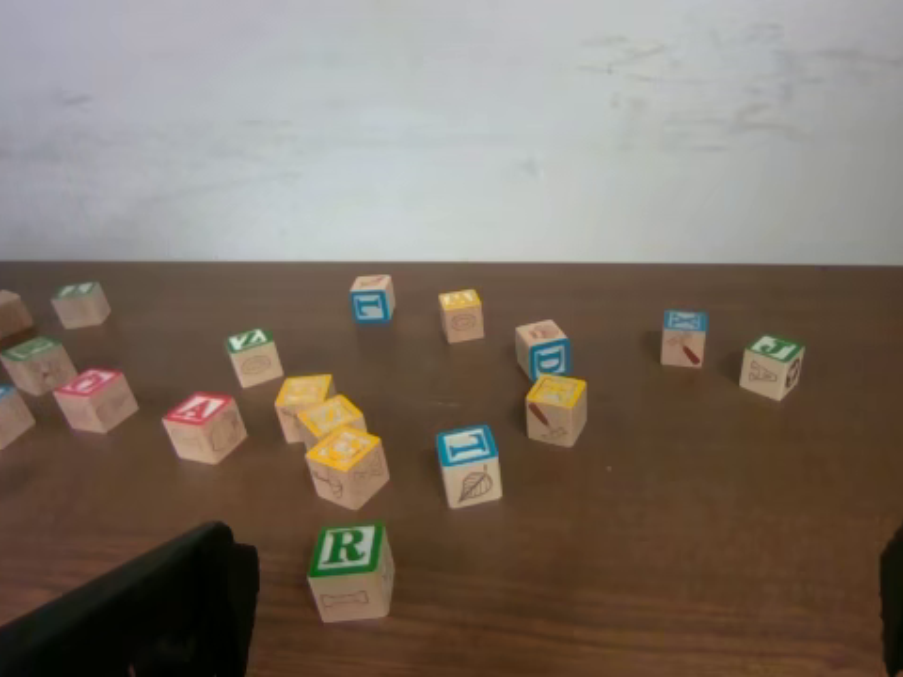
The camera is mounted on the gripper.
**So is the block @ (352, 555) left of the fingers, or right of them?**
Left.

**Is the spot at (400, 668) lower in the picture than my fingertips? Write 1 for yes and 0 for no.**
1.

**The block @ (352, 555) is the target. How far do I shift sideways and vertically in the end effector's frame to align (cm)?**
Left: 8.4 cm; down: 13.3 cm.

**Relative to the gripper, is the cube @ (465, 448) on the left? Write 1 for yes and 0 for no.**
1

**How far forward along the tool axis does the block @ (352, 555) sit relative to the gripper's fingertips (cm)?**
13.6 cm.

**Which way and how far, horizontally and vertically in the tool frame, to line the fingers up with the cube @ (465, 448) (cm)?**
Left: 4.1 cm; down: 12.3 cm.

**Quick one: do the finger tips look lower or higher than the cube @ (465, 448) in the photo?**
Lower.

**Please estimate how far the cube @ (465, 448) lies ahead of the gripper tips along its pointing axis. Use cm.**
20.7 cm.

